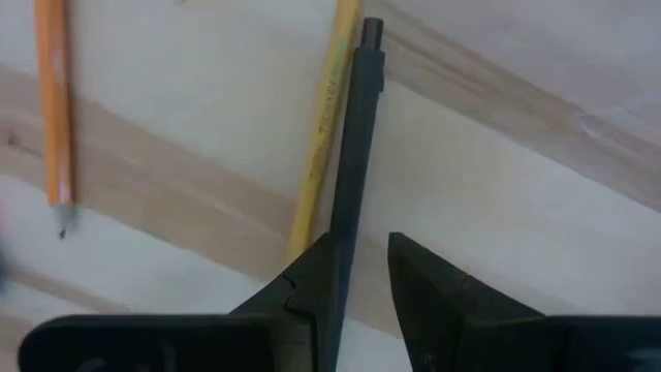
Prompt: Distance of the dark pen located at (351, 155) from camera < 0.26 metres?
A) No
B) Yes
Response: B

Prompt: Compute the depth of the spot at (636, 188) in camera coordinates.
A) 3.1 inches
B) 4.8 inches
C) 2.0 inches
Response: B

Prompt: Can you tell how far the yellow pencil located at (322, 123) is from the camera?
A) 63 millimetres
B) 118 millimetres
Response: B

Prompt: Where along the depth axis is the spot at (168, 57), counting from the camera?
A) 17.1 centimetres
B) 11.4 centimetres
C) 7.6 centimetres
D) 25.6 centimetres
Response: B

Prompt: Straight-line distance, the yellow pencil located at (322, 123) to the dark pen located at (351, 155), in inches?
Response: 0.6 inches

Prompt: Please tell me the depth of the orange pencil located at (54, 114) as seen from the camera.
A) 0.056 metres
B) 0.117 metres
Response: B

